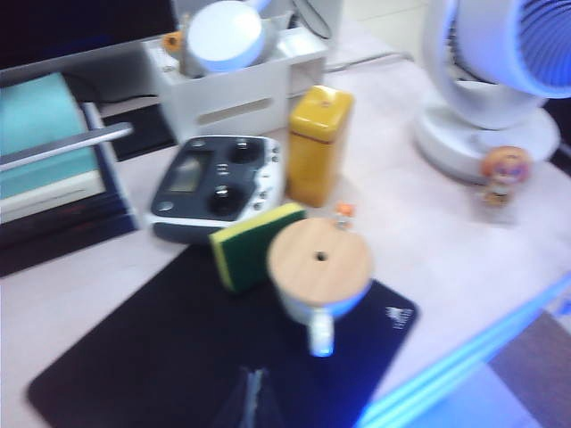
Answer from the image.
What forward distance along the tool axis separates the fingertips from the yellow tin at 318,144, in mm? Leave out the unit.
389
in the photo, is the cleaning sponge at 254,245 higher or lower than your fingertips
higher
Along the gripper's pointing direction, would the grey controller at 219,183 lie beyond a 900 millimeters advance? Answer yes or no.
no
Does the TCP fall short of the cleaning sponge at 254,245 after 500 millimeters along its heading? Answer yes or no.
no
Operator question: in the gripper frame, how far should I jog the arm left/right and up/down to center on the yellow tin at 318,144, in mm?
right 36 / down 77
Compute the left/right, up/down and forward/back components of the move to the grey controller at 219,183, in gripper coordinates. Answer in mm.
left 87 / down 129 / forward 393
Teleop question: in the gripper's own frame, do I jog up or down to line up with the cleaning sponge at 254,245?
down
